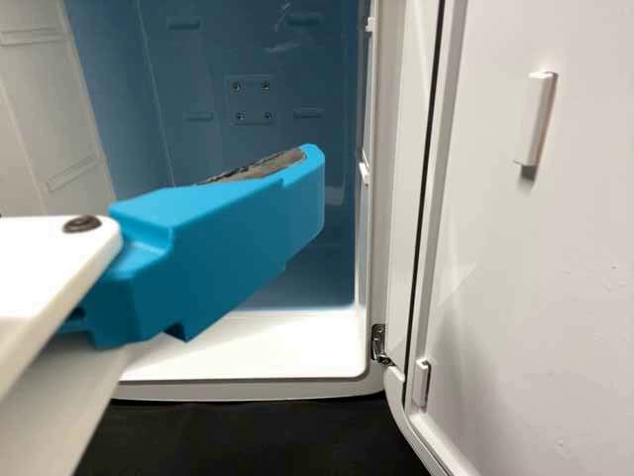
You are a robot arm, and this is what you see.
The point at (568, 42) — depth? (Unit: cm) Use a full sentence.
The depth of the point at (568, 42) is 15.0 cm.
Tell me the distance from the viewpoint to the point at (455, 201). (Unit: cm) Use a full sentence.
Seen from the camera, the point at (455, 201) lies at a depth of 21.8 cm.
Tell me how far into the scene the point at (280, 335) sits, measured from the camera. (Unit: cm) Use a full sentence.
The distance from the camera to the point at (280, 335) is 38.8 cm.
What's the spatial distance between the point at (495, 407) and the point at (455, 201)? (Unit: cm) Use a full sentence.
The segment joining the point at (495, 407) and the point at (455, 201) has a length of 10.9 cm.
